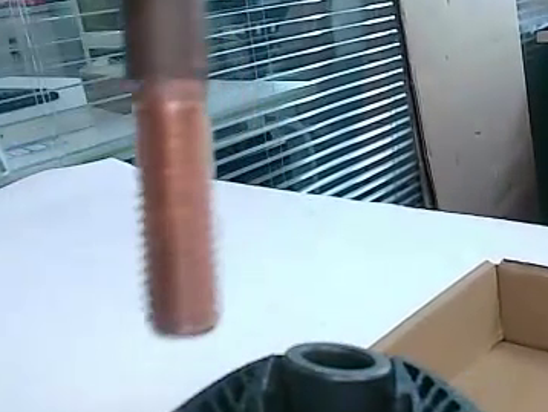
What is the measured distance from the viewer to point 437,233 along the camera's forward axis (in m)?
0.448

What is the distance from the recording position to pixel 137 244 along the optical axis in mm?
497

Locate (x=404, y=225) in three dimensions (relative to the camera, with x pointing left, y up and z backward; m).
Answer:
(-0.090, -0.013, -0.469)

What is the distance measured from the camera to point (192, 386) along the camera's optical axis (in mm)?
317

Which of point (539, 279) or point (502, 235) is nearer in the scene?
point (539, 279)

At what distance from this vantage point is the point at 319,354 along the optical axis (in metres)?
0.133

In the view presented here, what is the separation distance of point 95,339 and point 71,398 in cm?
5.4

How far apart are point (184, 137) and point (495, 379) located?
0.826 feet

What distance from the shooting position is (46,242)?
517 millimetres

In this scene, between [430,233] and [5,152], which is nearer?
[430,233]

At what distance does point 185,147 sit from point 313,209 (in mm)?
442

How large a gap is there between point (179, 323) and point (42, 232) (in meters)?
0.489

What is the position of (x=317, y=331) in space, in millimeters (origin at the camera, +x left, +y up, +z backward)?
(-22, -64, -348)

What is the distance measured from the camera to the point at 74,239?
20.42 inches

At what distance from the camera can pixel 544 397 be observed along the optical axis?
275 millimetres

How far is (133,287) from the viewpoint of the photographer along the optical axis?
1.407 feet

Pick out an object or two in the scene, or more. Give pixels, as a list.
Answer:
- wooden board (463,49)

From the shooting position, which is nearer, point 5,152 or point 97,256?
point 97,256
